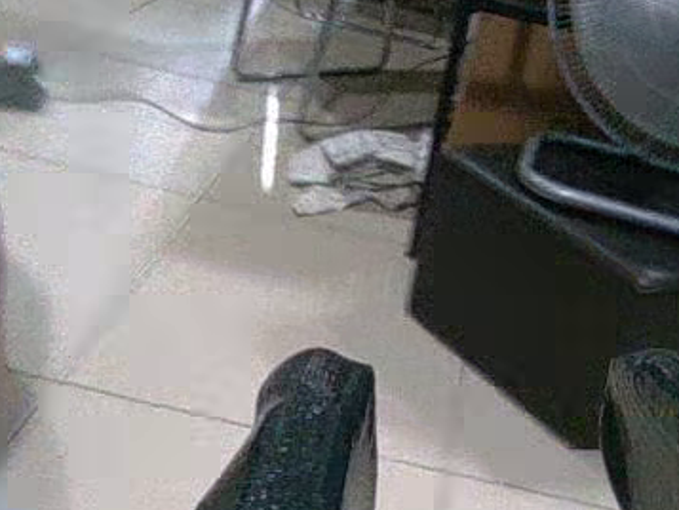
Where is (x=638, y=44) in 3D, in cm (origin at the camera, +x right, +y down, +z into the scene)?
(36.4, -25.6, 93.1)

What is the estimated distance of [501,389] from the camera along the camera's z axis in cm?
114.6

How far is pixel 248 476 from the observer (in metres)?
0.069

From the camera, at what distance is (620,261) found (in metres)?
0.907

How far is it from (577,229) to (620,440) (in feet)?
2.959

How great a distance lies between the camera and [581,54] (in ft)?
3.163

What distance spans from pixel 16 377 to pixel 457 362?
2.049 feet

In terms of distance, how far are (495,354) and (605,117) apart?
1.243ft

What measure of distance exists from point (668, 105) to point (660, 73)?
0.131 feet

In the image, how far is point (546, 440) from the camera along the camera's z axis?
1.080 m

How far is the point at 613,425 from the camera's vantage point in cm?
9.7

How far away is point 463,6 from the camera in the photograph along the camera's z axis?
1179 millimetres

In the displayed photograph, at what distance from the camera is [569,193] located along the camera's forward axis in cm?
97.0

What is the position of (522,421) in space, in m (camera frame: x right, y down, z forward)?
(0.268, 0.245, 1.105)

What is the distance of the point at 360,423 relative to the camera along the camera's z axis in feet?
0.257

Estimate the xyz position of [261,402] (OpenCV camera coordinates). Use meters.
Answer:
(-0.008, 0.016, 0.082)
